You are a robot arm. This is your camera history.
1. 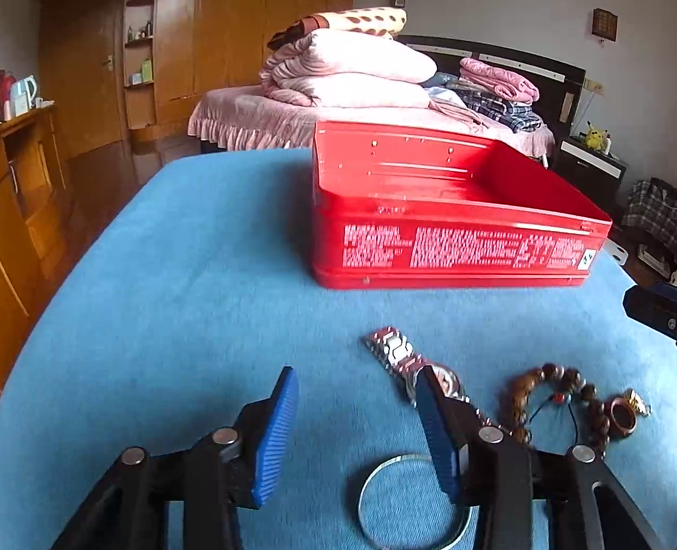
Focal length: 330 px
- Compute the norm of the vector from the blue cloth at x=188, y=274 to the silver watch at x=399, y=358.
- roughly 6.3 inches
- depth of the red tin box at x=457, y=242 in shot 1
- roughly 7.8 inches
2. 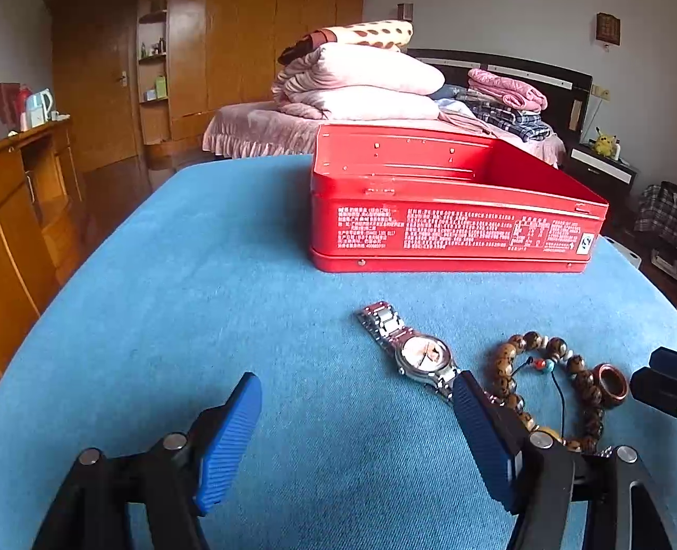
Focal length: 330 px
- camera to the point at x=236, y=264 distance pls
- roughly 9.1 inches
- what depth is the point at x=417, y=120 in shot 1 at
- roughly 43.9 inches
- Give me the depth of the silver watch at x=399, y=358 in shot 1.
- roughly 6.6 inches
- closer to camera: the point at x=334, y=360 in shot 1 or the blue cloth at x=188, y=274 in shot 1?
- the point at x=334, y=360 in shot 1
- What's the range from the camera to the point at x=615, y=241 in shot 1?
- roughly 56.7 inches
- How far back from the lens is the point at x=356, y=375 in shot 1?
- roughly 6.4 inches
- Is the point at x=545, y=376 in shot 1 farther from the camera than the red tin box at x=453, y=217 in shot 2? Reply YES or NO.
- NO
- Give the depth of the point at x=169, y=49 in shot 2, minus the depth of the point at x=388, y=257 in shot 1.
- 80.9 inches
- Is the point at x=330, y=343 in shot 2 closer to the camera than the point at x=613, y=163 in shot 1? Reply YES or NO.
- YES
